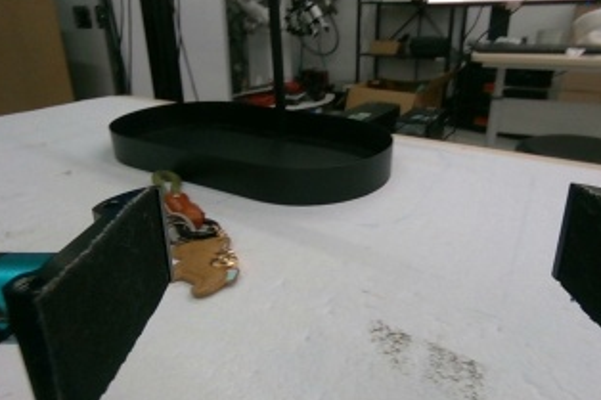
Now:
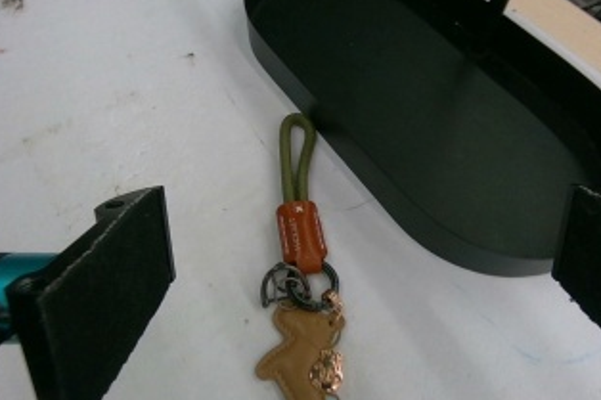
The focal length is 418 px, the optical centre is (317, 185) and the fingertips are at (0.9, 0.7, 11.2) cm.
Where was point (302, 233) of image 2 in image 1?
[182, 204]
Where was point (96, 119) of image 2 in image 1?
out of view
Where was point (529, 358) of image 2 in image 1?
[370, 226]
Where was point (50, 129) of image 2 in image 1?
out of view
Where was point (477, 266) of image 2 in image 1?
[318, 197]
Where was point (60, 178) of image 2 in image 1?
out of view
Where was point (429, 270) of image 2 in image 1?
[288, 212]
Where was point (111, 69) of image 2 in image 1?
out of view
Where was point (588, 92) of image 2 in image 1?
[353, 127]
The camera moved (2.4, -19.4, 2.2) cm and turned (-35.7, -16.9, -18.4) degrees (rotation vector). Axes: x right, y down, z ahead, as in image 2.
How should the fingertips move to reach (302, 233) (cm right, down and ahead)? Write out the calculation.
In image 1: (182, 204)
Lens distortion: small
Without the rotation = (182, 204) rotated by (35.7, 16.9, 18.4) degrees = (346, -111)
Parallax in y = -111 − 233 = -344 px
Pixels from centre = -111 − 185 = -296 px
Depth = (focal length × move down − pixels from centre × move ahead) / parallax = (418 × (-19.4) − (-296) × 2.2) / (-344) = (-8109.2 − (-651.2)) / (-344) = -7458 / (-344) = 21.7 cm
Right of the camera = (x − centre x) × depth / focal length = (302 − 317) × 21.7 / 418 = -0.8 cm
Down from the camera = (y − centre y) × depth / focal length = (233 − 185) × 21.7 / 418 = 2.5 cm
Offset = (right, down, depth) − fingertips = (-0.8, 2.5, 21.7) − (0.9, 0.7, 11.2) = (-1.7, 1.8, 10.5) cm
Between the fingers? no
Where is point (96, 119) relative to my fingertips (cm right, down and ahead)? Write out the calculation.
In image 1: out of view, so can't triangulate
Depth by eye ≈ 26.6 cm
Right of the camera = (x − centre x) × depth / focal length = (96 − 317) × 26.6 / 418 = -14.1 cm
Down from the camera = (y − centre y) × depth / focal length = (119 − 185) × 26.6 / 418 = -4.2 cm
Offset = (right, down, depth) − fingertips = (-14.1, -4.2, 26.6) − (0.9, 0.7, 11.2) = (-15.0, -4.9, 15.4) cm
Between the fingers? no
